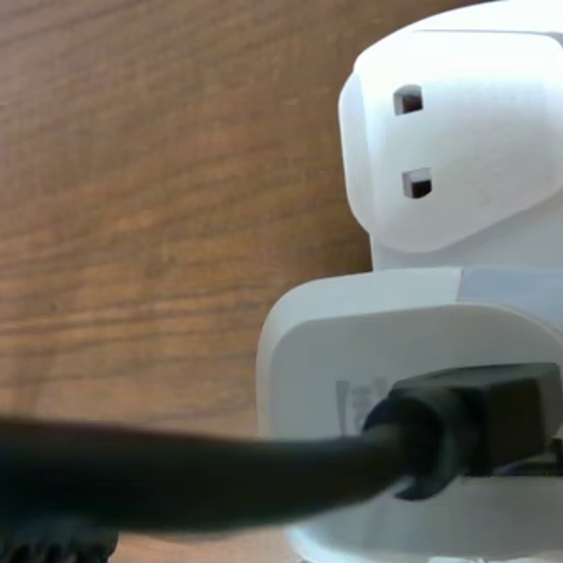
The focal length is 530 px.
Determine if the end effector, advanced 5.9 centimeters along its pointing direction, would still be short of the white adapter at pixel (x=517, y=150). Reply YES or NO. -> NO
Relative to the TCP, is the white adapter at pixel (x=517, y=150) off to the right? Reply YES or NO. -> YES
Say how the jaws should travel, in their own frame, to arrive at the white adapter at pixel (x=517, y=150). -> 3.2 centimeters right, 5.3 centimeters up, 3.6 centimeters forward
